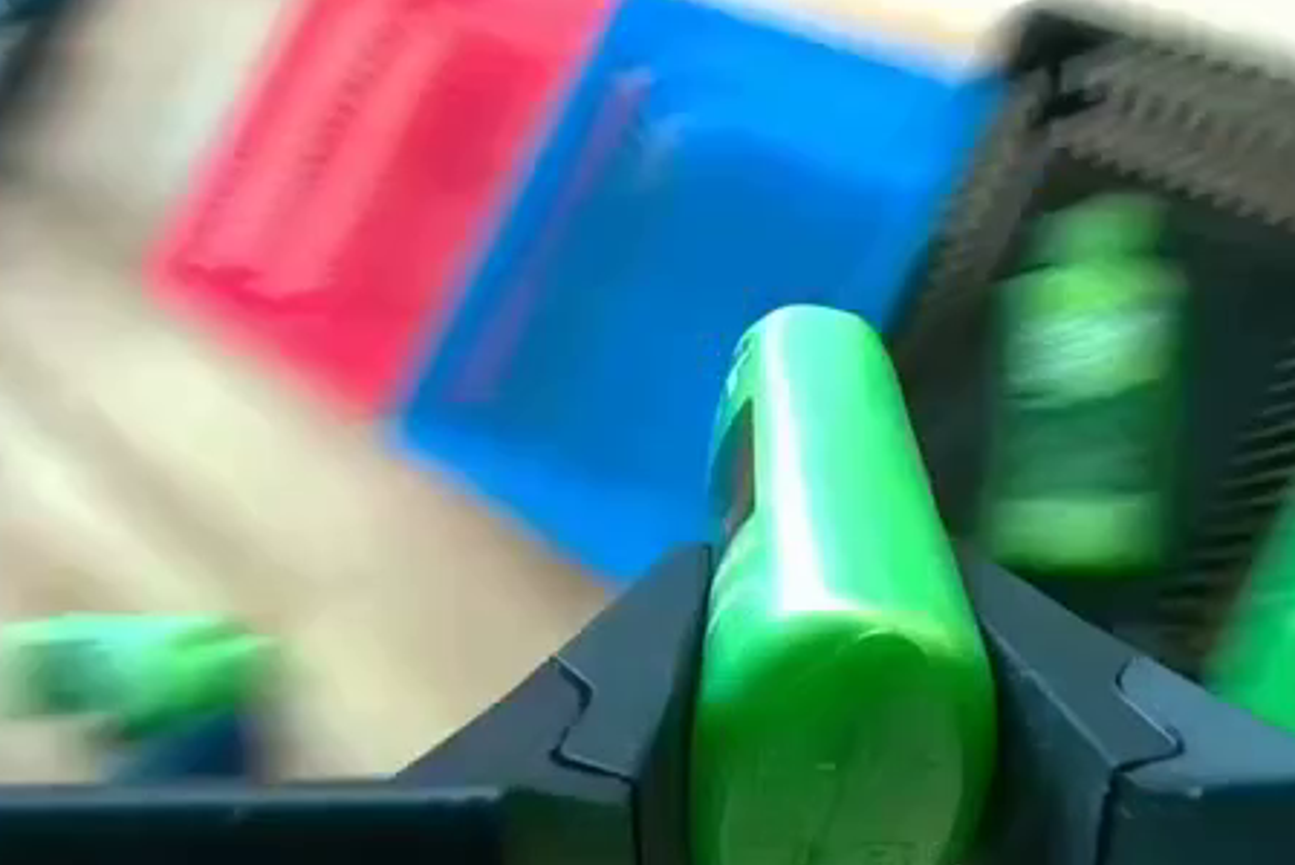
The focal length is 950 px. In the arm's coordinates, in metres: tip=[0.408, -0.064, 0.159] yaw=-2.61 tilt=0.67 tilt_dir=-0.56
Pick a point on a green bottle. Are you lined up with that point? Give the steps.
Green bottle: pixel (816, 643)
Going straight down, the gripper lands at: (832, 597)
Gap right in the image ≈ 0.008 m
Gap up in the image ≈ -0.006 m
Image right, in the arm's axes = (cos(yaw), sin(yaw)) = (cos(-2.61), sin(-2.61)) = (-0.862, -0.507)
Image up, in the arm's axes = (-sin(yaw), cos(yaw)) = (0.507, -0.862)
Move = gap right * image right + gap up * image up = 0.008 * (-0.862, -0.507) + (-0.006) * (0.507, -0.862) = (-0.010, 0.001) m
New position = tip + move = (0.408, -0.064) + (-0.010, 0.001) = (0.398, -0.063) m
Length of the move = sqrt((-0.010)^2 + 0.001^2) = 0.010 m
Lined up (within 0.02 m)? 0.010 < 0.02, so yes
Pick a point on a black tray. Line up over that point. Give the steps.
Black tray: pixel (1177, 148)
Going straight down, the gripper lands at: (832, 597)
Gap right in the image ≈ 0.059 m
Gap up in the image ≈ 0.124 m
Image right, in the arm's axes = (cos(yaw), sin(yaw)) = (cos(-2.61), sin(-2.61)) = (-0.862, -0.507)
Image up, in the arm's axes = (-sin(yaw), cos(yaw)) = (0.507, -0.862)
Move = gap right * image right + gap up * image up = 0.059 * (-0.862, -0.507) + 0.124 * (0.507, -0.862) = (0.012, -0.137) m
New position = tip + move = (0.408, -0.064) + (0.012, -0.137) = (0.420, -0.201) m
Length of the move = sqrt(0.012^2 + (-0.137)^2) = 0.138 m
Lined up already (within 0.02 m)? 0.138 >= 0.02, so no
